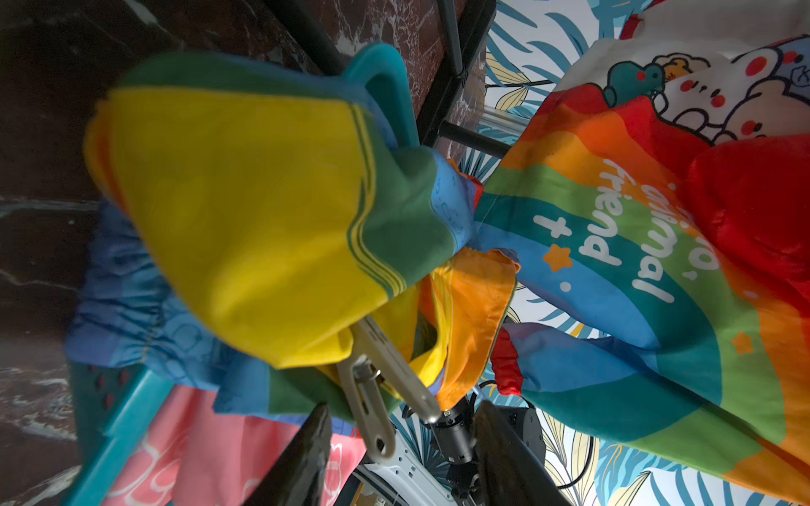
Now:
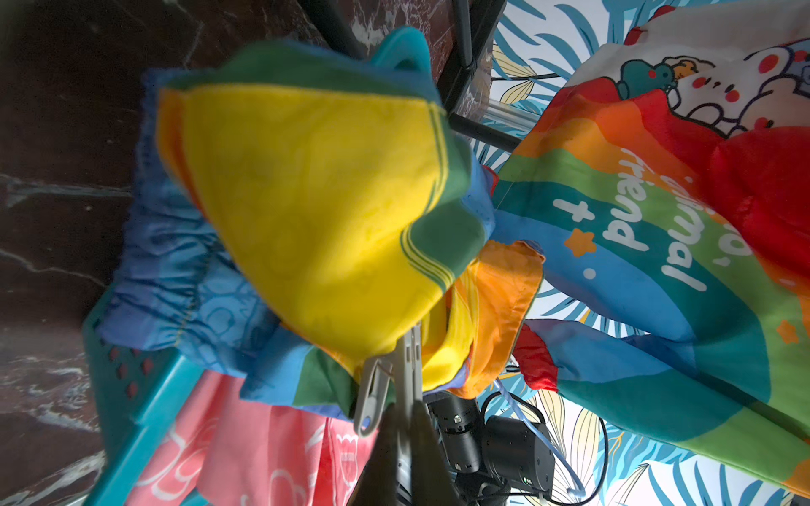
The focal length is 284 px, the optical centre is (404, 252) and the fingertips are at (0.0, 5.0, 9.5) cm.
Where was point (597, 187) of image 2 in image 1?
[576, 202]
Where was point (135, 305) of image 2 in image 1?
[98, 324]
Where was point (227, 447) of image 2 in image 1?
[198, 457]
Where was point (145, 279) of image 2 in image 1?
[108, 299]
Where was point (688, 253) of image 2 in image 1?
[659, 266]
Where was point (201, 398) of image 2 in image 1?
[173, 410]
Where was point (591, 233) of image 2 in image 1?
[568, 249]
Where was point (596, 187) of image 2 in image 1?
[575, 202]
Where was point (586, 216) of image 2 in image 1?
[564, 232]
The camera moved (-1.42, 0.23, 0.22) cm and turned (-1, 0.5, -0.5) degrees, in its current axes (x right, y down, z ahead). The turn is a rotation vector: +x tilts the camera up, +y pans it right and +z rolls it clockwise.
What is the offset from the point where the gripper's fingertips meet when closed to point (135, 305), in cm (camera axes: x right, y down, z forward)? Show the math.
In image 1: (98, 324)
Lens distortion: small
With the camera's turn undone = (98, 324) rotated by (1, -0.5, 0.5) degrees = (93, 317)
Shift in x = 93 − 135 = -42 px
Pixels from centre = 93 − 404 = -311 px
Depth = (focal length × move right − pixels from centre × move ahead) ÷ shift = (284 × (-1.42) − (-311) × 0.22) ÷ (-42) = (-403.28 − (-68.42)) ÷ (-42) = -334.86 ÷ (-42) = 8.0 cm
Right of the camera = (x − centre x) × depth ÷ focal length = (135 − 404) × 8.0 ÷ 284 = -7.6 cm
Down from the camera = (y − centre y) × depth ÷ focal length = (305 − 252) × 8.0 ÷ 284 = 1.5 cm
Offset = (right, down, depth) − fingertips = (-7.6, 1.5, 8.0) − (0.0, 5.0, 9.5) = (-7.6, -3.5, -1.5) cm
Between the fingers? no
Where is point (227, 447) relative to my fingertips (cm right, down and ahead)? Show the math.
In image 1: (198, 457)
Lens distortion: small
With the camera's turn undone = (198, 457) rotated by (1, -0.5, 0.5) degrees = (195, 449)
Shift in x = 195 − 227 = -32 px
Pixels from centre = 195 − 404 = -209 px
Depth = (focal length × move right − pixels from centre × move ahead) ÷ shift = (284 × (-1.42) − (-209) × 0.22) ÷ (-32) = (-403.28 − (-45.98)) ÷ (-32) = -357.3 ÷ (-32) = 11.2 cm
Right of the camera ≈ -7.0 cm
Down from the camera ≈ 7.2 cm
Offset = (right, down, depth) − fingertips = (-7.0, 7.2, 11.2) − (0.0, 5.0, 9.5) = (-7.0, 2.2, 1.7) cm
Between the fingers? no
